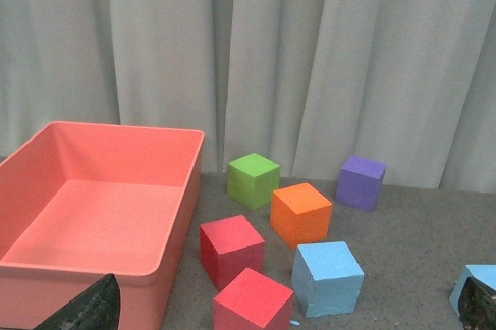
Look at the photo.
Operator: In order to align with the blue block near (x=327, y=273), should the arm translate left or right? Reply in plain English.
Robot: Right.
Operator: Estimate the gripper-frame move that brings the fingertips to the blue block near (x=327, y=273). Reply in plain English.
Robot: Move 7.6cm to the right, 20.2cm down and 26.9cm forward.
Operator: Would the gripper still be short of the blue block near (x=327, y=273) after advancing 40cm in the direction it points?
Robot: nope
